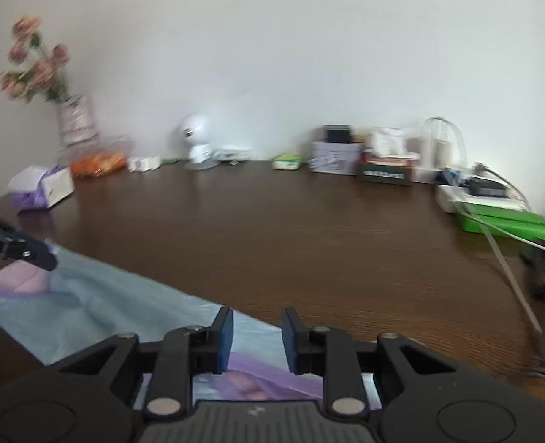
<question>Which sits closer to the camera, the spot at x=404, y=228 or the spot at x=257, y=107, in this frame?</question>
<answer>The spot at x=404, y=228</answer>
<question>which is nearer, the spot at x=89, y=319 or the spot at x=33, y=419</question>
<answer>The spot at x=33, y=419</answer>
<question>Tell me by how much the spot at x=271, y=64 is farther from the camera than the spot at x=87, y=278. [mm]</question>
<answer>349 mm</answer>
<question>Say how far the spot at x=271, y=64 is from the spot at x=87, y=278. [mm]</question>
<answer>586 mm</answer>
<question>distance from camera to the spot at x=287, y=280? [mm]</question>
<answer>307 mm</answer>
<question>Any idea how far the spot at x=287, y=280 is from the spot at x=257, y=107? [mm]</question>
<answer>524 mm</answer>
